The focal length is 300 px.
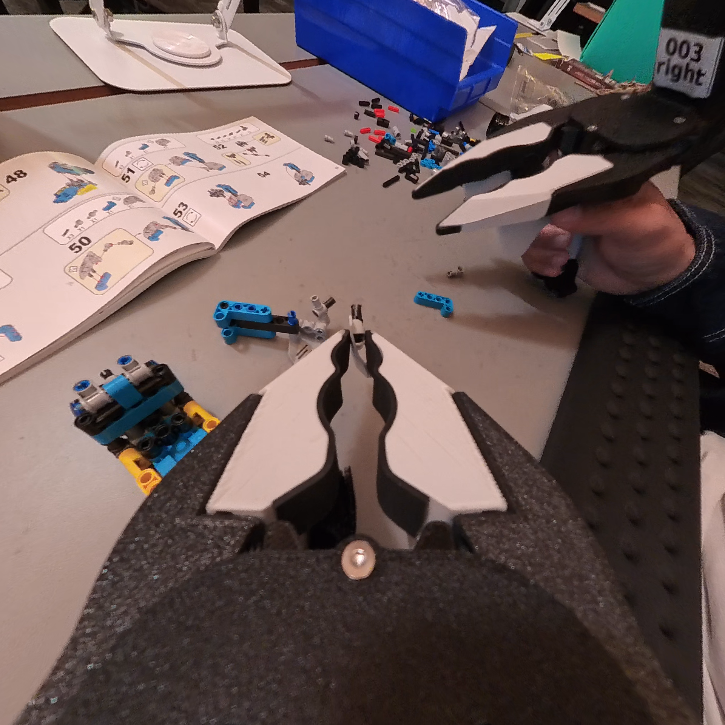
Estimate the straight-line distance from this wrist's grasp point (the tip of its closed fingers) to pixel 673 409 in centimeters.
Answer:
25.5

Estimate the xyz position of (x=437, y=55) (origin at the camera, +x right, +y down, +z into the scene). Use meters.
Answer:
(0.096, -0.391, 0.387)

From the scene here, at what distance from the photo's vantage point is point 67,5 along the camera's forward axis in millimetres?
1635

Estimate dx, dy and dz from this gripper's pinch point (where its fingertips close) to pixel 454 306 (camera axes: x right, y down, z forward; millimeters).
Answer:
(80, -34, 111)

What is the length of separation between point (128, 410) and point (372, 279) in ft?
0.620

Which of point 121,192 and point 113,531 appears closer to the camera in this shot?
point 113,531

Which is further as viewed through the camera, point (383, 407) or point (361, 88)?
point (361, 88)

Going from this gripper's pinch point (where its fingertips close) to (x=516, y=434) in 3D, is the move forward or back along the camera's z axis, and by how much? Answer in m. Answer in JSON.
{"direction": "forward", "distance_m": 0.059}

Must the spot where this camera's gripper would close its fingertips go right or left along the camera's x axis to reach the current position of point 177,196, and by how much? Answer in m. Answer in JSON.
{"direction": "left", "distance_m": 0.142}

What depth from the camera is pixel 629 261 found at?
0.228 m

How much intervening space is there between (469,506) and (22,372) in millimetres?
223

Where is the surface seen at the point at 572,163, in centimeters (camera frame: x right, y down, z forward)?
(12.7, -12.1, 18.5)

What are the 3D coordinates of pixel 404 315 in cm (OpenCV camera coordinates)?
(3.4, -3.8, 24.4)

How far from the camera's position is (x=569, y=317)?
29.3 cm

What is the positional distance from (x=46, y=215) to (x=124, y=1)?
2500 mm

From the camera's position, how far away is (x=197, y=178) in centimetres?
24.8

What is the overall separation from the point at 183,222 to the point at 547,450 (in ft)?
1.018

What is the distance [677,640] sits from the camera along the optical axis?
149 mm

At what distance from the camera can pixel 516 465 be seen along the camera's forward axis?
7.2 centimetres

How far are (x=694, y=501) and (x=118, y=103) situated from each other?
0.572 m

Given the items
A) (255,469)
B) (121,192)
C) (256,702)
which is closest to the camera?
(256,702)

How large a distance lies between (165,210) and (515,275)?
0.317 meters

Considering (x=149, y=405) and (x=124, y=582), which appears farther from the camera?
(x=149, y=405)

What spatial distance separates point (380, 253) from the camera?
276 mm

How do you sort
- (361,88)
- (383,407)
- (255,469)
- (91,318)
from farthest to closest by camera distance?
(361,88) > (91,318) > (383,407) > (255,469)

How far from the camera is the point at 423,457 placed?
0.244ft

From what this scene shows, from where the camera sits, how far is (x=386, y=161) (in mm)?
363
